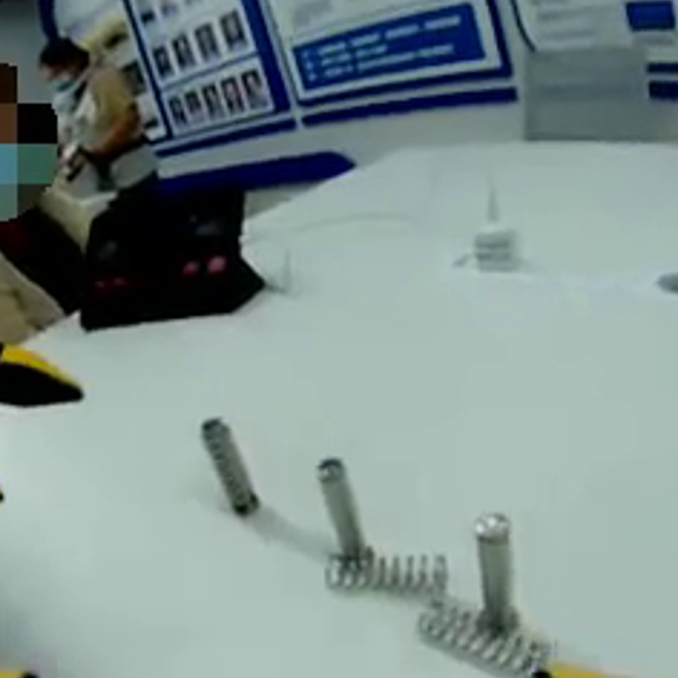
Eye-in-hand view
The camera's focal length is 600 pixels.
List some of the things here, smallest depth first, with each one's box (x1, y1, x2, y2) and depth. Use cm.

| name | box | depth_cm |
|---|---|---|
| metal cylindrical pin | [474, 514, 520, 632] | 19.0 |
| metal cylindrical pin | [319, 457, 368, 560] | 24.7 |
| metal spring | [328, 552, 448, 598] | 25.4 |
| metal cylindrical pin | [201, 419, 259, 517] | 30.6 |
| black case | [80, 184, 264, 330] | 65.0 |

